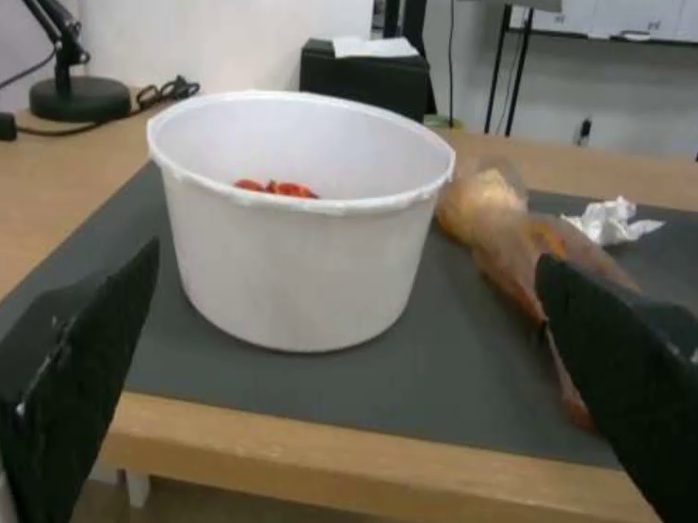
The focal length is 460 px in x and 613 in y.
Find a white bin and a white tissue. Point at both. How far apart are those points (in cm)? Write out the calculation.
White bin: pixel (290, 273), depth ≈ 26.6 cm
White tissue: pixel (604, 224), depth ≈ 44.9 cm
Gap across the image ≈ 30.4 cm
Depth gap = 44.9 - 26.6 = 18.3 cm
Total distance = √(gap across the image² + depth gap²) = √(30.4² + 18.3²) = 35.5 cm
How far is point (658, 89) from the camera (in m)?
2.735
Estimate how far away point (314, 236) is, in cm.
25.3
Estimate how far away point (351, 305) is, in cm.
28.7
